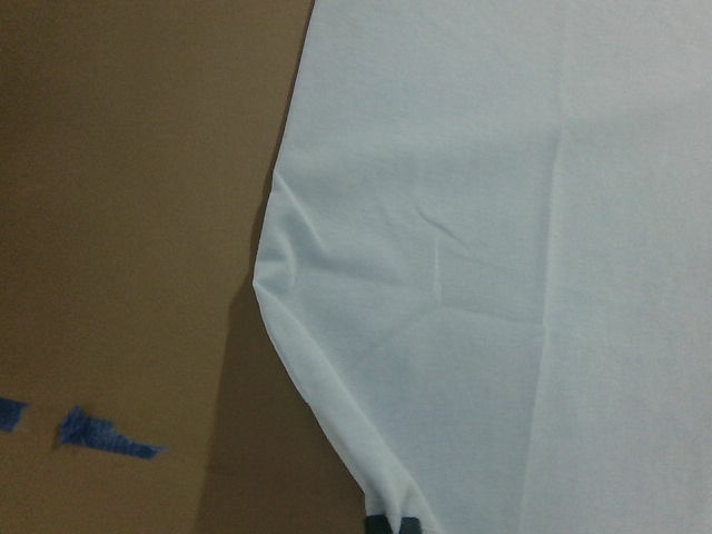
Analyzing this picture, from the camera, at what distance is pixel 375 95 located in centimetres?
24.7

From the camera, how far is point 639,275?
0.914 ft

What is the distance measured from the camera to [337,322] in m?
0.220

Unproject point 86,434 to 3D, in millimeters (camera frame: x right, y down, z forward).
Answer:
(-96, 58, 184)

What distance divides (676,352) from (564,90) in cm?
15.5

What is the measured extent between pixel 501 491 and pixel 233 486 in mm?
118

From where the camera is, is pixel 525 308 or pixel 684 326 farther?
pixel 684 326

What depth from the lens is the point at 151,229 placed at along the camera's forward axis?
8.00 inches

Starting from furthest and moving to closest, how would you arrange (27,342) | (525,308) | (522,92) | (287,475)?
1. (522,92)
2. (525,308)
3. (287,475)
4. (27,342)

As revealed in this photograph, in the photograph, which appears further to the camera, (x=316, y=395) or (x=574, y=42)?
(x=574, y=42)

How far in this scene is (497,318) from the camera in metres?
0.246

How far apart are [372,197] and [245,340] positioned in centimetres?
8.5

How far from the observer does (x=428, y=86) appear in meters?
0.257

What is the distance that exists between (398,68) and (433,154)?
0.046 m

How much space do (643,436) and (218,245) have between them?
22.8 cm

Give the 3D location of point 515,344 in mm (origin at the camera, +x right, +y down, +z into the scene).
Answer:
(76, 35, 247)

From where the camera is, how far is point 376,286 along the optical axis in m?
0.229

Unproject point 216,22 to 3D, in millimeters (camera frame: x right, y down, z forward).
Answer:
(-62, -109, 227)

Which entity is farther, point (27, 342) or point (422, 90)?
point (422, 90)

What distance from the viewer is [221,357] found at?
0.203m

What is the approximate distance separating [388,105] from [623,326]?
16.6 centimetres

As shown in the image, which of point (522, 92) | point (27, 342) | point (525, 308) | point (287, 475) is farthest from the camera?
point (522, 92)

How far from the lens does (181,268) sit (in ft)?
0.670
